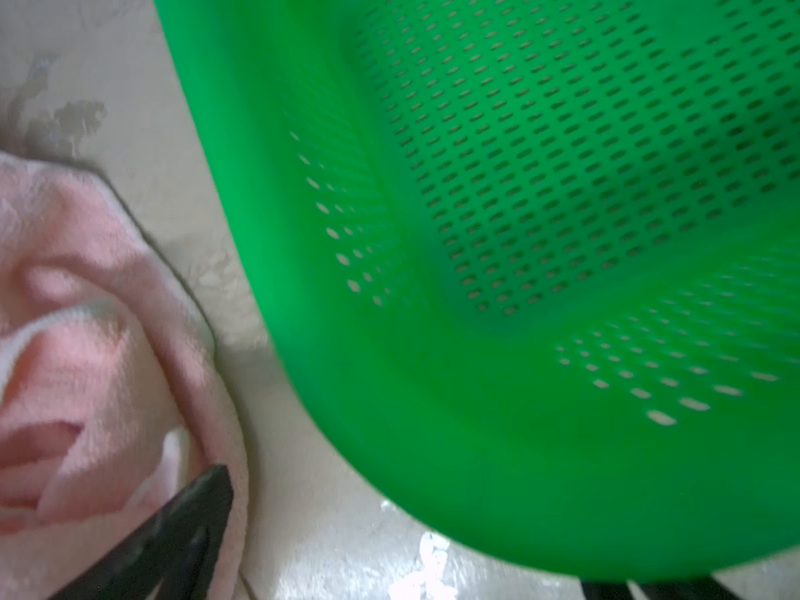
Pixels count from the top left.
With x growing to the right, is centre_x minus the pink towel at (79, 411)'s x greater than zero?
yes
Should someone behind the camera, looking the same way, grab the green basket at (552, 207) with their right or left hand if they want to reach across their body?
left
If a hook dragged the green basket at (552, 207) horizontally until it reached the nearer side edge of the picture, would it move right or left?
right
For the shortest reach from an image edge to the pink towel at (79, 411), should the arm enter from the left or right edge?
left
